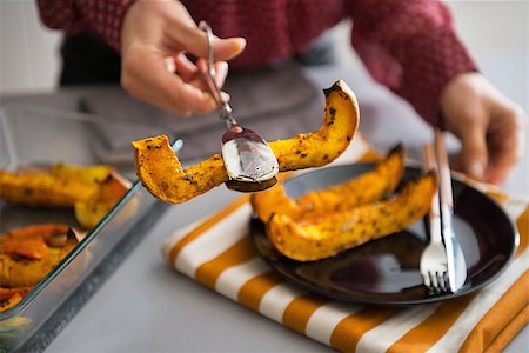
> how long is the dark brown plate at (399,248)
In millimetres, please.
244 mm or so.
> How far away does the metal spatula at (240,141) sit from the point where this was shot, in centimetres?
Looks like 97.4 cm.
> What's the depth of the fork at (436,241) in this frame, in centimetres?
It's roughly 112.4 cm from the lens.
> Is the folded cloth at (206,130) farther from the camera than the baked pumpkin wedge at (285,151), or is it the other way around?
That's the folded cloth.
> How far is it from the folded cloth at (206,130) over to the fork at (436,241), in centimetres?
I'd say 40.5 cm.
